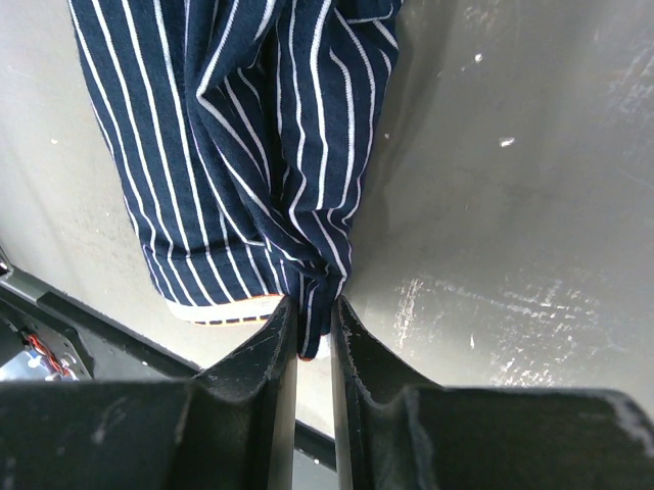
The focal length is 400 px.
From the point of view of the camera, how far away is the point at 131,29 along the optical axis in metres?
0.094

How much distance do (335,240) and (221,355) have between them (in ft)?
0.489

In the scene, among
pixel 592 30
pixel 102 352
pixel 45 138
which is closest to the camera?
pixel 592 30

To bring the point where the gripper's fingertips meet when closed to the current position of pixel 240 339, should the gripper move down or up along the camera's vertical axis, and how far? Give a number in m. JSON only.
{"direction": "down", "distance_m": 0.029}

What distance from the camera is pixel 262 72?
10.3 centimetres

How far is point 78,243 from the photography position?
24.0cm

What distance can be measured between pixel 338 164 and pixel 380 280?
5.2 cm

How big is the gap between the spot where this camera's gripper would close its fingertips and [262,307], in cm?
2.1

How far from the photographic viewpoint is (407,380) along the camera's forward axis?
2.95 inches

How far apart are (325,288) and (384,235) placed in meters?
0.026

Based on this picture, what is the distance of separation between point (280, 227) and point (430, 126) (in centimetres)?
5.0

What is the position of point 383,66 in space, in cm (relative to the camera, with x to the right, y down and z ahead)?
(1.3, -4.2, 9.3)

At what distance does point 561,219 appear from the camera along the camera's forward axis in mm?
100

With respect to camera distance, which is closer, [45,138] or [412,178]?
[412,178]

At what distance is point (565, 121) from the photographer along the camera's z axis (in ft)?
0.286

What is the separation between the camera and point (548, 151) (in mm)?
92

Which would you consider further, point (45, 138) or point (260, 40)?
point (45, 138)

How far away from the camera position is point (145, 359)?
0.308m

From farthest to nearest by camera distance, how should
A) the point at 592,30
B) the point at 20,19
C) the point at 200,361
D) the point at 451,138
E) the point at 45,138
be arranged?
the point at 200,361, the point at 45,138, the point at 20,19, the point at 451,138, the point at 592,30

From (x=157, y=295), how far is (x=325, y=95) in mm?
180

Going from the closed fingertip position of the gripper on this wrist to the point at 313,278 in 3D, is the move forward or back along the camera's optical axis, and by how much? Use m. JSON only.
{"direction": "back", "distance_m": 0.021}

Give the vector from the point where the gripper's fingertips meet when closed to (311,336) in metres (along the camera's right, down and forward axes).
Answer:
(-0.002, 0.010, -0.011)

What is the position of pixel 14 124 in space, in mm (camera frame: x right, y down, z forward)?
(-154, -62, 195)

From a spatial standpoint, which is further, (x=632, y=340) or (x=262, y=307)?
(x=262, y=307)

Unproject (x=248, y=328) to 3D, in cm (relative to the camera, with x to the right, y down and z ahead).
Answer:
(-4.0, 4.1, 20.4)

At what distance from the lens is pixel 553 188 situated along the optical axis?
0.096 m

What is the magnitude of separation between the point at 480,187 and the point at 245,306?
0.300 feet
